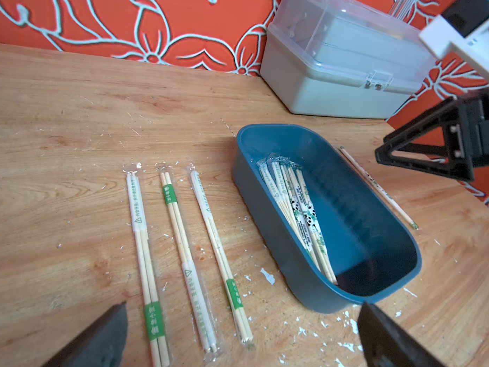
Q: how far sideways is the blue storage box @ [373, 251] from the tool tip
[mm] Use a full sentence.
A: Centering the tool tip on the blue storage box @ [373, 251] calls for a sideways translation of 180 mm to the right.
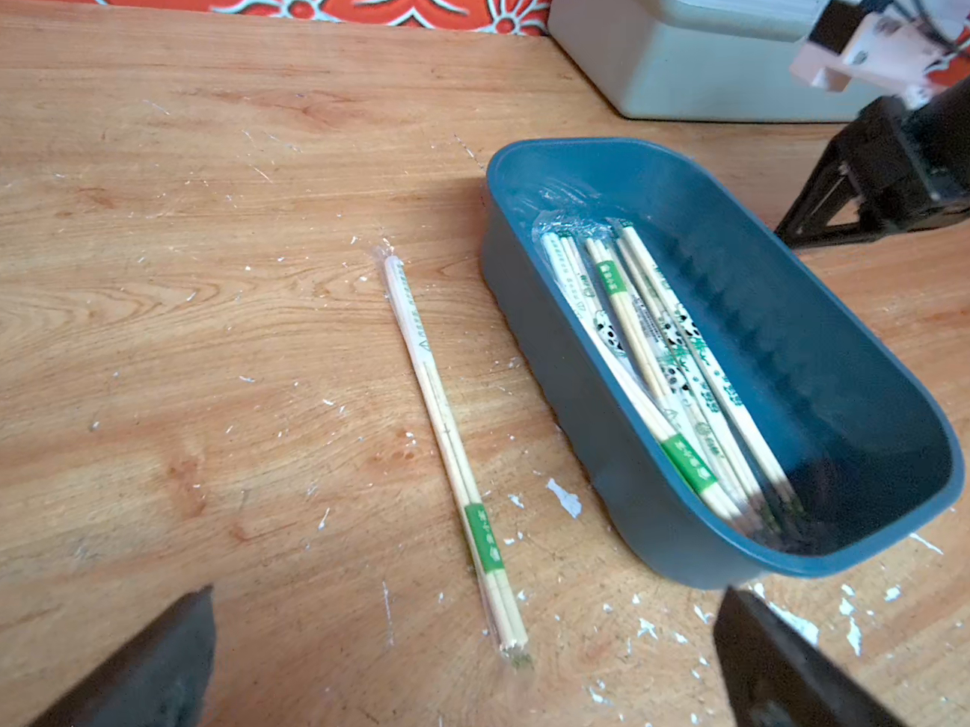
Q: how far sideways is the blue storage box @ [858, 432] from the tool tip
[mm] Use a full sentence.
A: Centering the tool tip on the blue storage box @ [858, 432] calls for a sideways translation of 210 mm to the right.
